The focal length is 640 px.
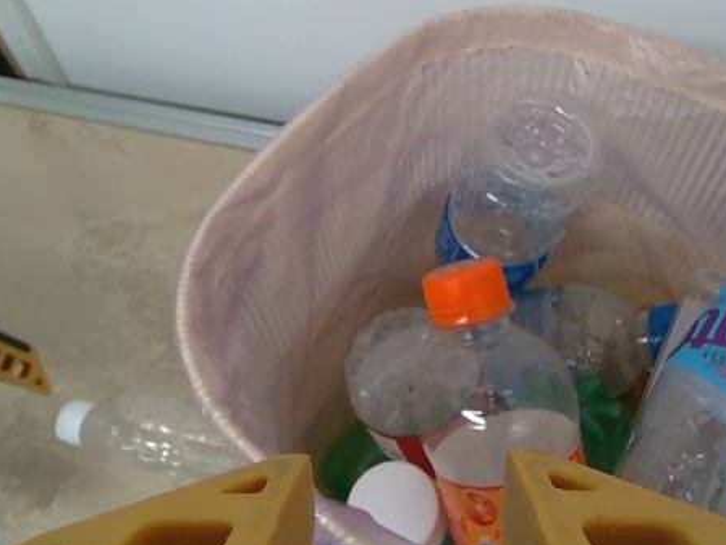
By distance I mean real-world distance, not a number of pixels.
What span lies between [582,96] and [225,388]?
223mm

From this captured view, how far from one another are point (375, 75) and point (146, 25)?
533 mm

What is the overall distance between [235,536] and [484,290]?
0.175 meters

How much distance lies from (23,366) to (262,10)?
409mm

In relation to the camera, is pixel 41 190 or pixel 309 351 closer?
pixel 309 351

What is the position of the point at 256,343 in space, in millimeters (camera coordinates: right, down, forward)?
(-41, 27, 251)

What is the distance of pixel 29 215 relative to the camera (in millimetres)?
643

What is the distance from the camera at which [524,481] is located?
8.0cm

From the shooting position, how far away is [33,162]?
2.241 feet

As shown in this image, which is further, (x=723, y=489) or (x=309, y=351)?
(x=309, y=351)

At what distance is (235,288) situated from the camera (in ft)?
0.763

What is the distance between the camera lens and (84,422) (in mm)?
468

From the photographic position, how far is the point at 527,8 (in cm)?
29.2

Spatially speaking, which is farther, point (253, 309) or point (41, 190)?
point (41, 190)

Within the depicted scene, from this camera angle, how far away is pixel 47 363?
55.1 centimetres

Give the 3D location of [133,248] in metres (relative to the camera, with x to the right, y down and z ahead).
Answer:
(-0.214, -0.023, 0.611)

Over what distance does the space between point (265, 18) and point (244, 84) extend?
10.6 centimetres

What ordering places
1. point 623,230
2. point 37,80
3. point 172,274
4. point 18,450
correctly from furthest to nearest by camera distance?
point 37,80 → point 172,274 → point 18,450 → point 623,230

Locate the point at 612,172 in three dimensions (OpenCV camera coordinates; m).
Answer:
(0.133, -0.053, 0.329)

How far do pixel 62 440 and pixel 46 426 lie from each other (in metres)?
0.020

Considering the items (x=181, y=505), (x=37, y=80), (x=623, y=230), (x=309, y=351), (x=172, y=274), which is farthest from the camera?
(x=37, y=80)

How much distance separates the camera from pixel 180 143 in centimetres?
68.5

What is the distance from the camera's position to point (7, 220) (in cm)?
64.1
